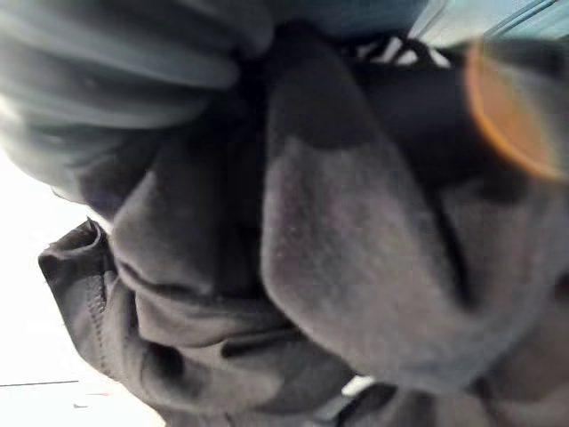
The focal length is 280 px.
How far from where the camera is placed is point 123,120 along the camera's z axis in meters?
0.078

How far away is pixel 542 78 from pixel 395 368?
0.103 metres

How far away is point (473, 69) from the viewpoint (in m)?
0.086

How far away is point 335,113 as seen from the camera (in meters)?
0.081

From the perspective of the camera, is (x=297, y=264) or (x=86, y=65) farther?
(x=297, y=264)

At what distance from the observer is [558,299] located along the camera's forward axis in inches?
2.78

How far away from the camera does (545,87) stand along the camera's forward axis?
0.088 metres

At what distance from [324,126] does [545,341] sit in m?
0.087

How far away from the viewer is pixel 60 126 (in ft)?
0.251

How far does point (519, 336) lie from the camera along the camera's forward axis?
0.245ft

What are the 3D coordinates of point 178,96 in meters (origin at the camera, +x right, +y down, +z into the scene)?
(-0.026, -0.037, 0.079)

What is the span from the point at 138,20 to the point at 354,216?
7.0 centimetres

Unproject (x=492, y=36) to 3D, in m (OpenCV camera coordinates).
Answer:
(0.140, -0.120, 0.175)

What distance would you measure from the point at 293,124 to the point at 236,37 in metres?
0.028

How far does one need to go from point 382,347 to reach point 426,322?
1.4 cm

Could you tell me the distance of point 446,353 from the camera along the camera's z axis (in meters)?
0.076

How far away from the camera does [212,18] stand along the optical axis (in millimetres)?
71

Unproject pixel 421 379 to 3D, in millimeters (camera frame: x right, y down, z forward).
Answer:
(43, 43, 80)

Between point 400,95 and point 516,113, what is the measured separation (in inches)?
1.44
